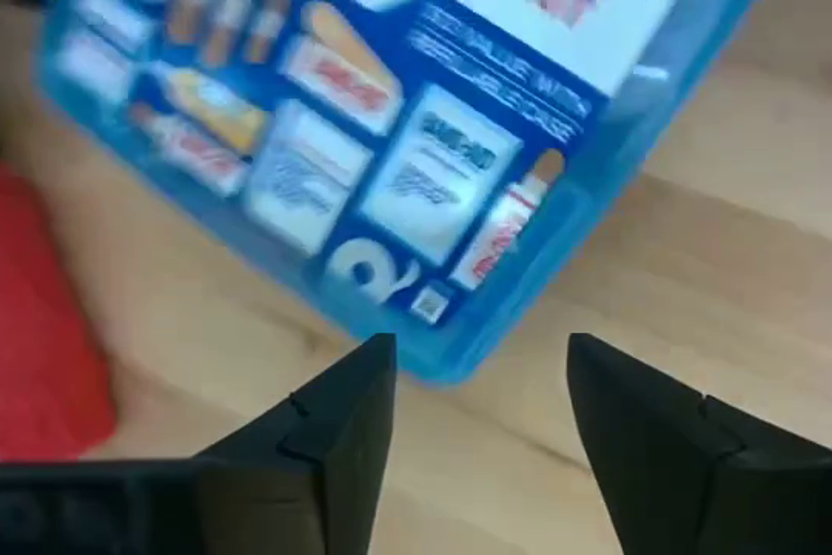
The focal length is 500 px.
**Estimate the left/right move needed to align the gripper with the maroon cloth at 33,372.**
6.9 inches left

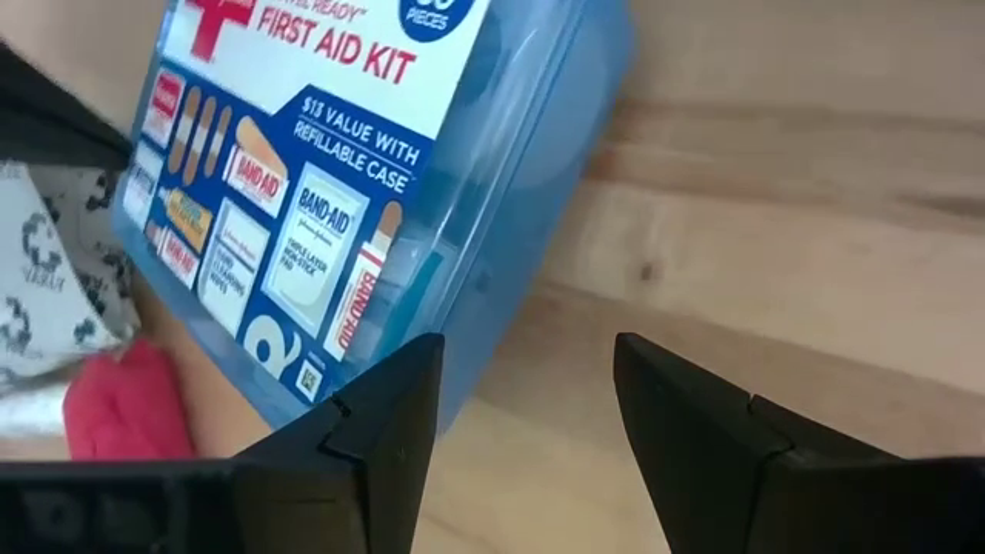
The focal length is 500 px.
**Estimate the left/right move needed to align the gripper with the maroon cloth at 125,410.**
6.4 inches left

